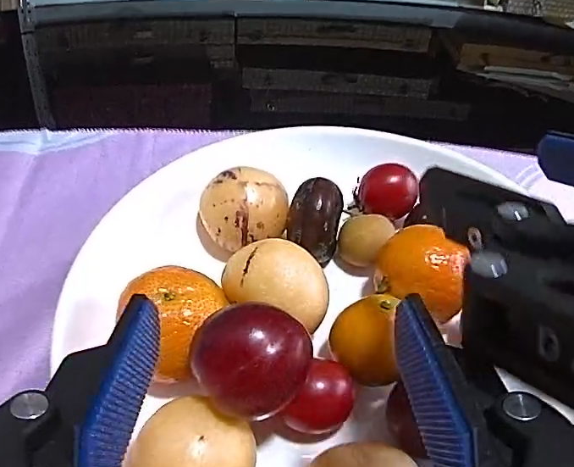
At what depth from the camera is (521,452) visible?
0.071 metres

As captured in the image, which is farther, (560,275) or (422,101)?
(422,101)

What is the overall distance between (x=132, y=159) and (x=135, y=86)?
0.312ft

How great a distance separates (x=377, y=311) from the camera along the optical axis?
20.0cm

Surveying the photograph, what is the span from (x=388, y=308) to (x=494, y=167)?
7.79 inches

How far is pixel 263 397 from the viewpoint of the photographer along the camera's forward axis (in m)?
0.165

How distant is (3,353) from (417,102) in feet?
1.128

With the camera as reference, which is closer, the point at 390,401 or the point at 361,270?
the point at 390,401

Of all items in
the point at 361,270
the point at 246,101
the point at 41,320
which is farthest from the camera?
the point at 246,101

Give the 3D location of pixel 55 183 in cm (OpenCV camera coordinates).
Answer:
(-14.4, -2.8, 30.1)

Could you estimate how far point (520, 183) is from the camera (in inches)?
13.31

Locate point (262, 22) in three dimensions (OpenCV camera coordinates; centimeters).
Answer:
(-2.4, -20.7, 48.4)

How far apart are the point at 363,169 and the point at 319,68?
6.61 inches

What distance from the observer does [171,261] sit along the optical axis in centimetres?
24.6

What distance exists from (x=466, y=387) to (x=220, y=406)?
0.100 m

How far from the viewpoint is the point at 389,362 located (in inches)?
7.78

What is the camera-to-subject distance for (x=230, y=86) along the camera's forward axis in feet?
1.300

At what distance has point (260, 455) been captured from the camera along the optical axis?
0.193m

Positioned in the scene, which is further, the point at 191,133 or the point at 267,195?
the point at 191,133

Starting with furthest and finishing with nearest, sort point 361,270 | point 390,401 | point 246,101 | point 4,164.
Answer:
point 246,101, point 4,164, point 361,270, point 390,401

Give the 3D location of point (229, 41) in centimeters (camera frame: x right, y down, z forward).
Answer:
(-5.2, -17.5, 45.1)

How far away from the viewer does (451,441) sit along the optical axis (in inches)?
3.22

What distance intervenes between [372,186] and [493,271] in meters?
0.177
